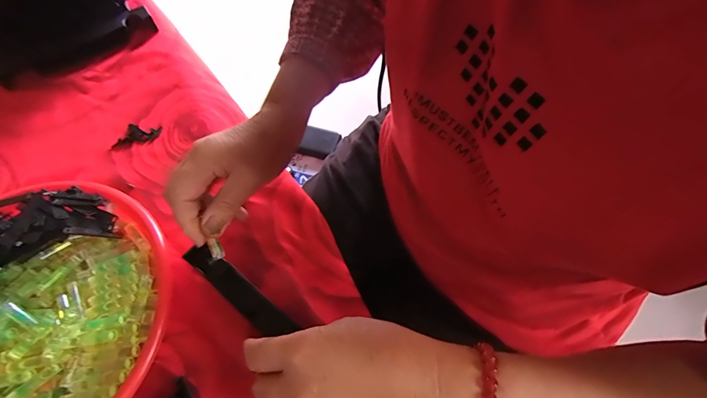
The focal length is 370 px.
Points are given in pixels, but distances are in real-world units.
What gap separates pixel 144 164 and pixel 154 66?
152mm

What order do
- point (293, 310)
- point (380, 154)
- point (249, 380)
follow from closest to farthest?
point (249, 380)
point (293, 310)
point (380, 154)

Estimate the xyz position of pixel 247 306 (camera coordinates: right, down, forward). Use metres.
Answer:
(-0.099, 0.100, 0.342)

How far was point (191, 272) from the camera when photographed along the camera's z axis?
13.91 inches

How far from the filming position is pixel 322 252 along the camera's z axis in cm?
38.8

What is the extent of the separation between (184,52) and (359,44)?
11.10 inches

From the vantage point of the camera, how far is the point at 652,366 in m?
0.217

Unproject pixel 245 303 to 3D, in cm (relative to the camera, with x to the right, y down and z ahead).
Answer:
(-10.0, 9.7, 34.2)

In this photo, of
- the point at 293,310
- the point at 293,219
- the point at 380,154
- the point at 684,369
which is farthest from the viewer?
the point at 380,154

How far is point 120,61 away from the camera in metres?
0.482

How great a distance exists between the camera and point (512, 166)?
0.720ft

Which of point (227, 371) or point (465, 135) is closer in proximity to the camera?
point (465, 135)

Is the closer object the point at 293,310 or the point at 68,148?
the point at 293,310

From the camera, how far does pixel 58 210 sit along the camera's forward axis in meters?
0.344

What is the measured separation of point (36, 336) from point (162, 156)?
0.205 meters

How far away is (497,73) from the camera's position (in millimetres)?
197

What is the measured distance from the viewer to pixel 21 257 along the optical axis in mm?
328

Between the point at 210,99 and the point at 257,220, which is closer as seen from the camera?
the point at 257,220

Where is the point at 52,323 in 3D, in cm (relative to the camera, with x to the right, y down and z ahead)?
(-25.6, 10.6, 31.3)

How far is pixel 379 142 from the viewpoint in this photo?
1.445 feet

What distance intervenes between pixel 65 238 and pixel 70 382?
126 mm

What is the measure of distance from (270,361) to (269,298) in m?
0.108
